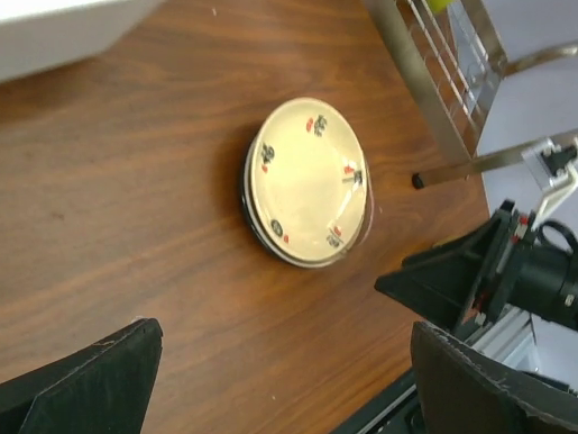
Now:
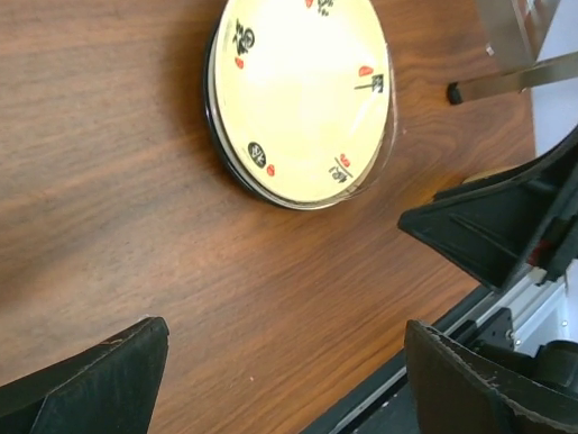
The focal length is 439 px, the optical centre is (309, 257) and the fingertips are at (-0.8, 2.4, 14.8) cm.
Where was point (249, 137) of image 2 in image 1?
[271, 216]
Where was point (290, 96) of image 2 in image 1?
[297, 188]
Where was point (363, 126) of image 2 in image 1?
[349, 207]
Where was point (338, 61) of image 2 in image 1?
[329, 164]
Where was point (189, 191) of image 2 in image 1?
[230, 254]
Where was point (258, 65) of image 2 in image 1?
[277, 170]
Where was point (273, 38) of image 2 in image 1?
[286, 151]
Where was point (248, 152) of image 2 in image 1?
[270, 225]
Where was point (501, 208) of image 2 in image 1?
[447, 272]
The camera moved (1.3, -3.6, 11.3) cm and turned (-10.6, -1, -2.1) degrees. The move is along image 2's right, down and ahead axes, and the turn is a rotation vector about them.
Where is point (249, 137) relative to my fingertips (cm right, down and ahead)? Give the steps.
Match in image 1: (271, 216)
Lens distortion: small
Without the rotation = (271, 216) rotated by (10.6, 1, 2.1) degrees = (281, 130)
Disparity in x = 281 - 249 = 32 px
Pixels from centre = 281 - 309 = -28 px
Depth = (focal length * move right - pixels from centre * move ahead) / disparity = (439 * 1.3 - (-28) * 11.3) / 32 = (570.7 - (-316.4)) / 32 = 887.1 / 32 = 27.7 cm
Right of the camera = (x - centre x) * depth / focal length = (249 - 309) * 27.7 / 439 = -3.8 cm
Down from the camera = (y - centre y) * depth / focal length = (137 - 257) * 27.7 / 439 = -7.6 cm
Offset = (right, down, depth) - fingertips = (-3.8, -7.6, 27.7) - (-0.8, 2.4, 14.8) = (-3.0, -10.0, 12.9) cm
Between the fingers? no
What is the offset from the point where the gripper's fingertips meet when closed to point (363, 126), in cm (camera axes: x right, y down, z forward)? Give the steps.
Match in image 1: (349, 207)
Lens distortion: small
Without the rotation = (349, 207) rotated by (10.6, 1, 2.1) degrees = (362, 124)
Disparity in y = 124 - 126 = -2 px, too small to triangulate
Depth: about 33.9 cm
Right of the camera = (x - centre x) * depth / focal length = (363 - 309) * 33.9 / 439 = 4.2 cm
Down from the camera = (y - centre y) * depth / focal length = (126 - 257) * 33.9 / 439 = -10.1 cm
Offset = (right, down, depth) - fingertips = (4.2, -10.1, 33.9) - (-0.8, 2.4, 14.8) = (5.0, -12.5, 19.1) cm
Between the fingers? no
